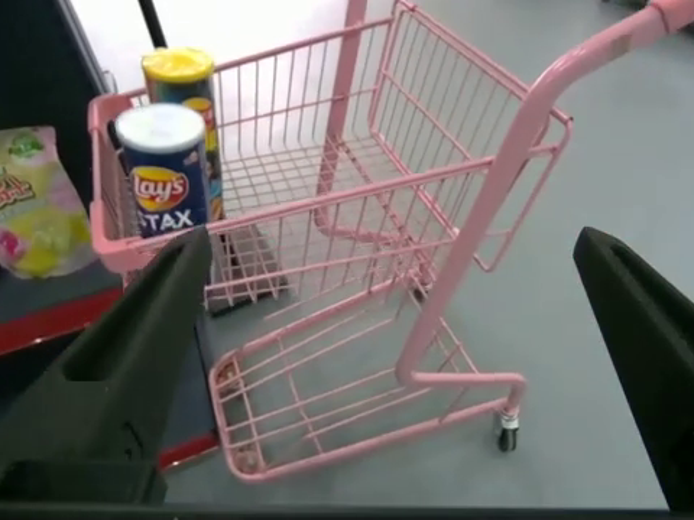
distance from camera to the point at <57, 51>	28 inches
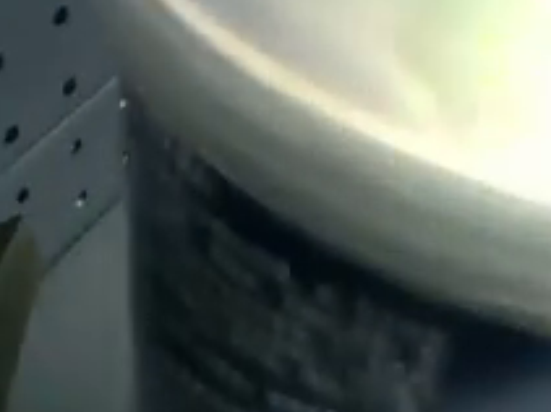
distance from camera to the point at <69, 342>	11 inches
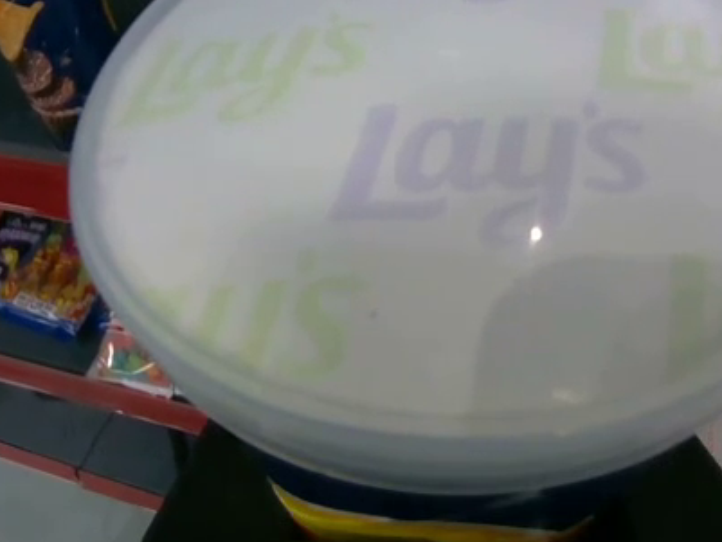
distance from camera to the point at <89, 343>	32 inches
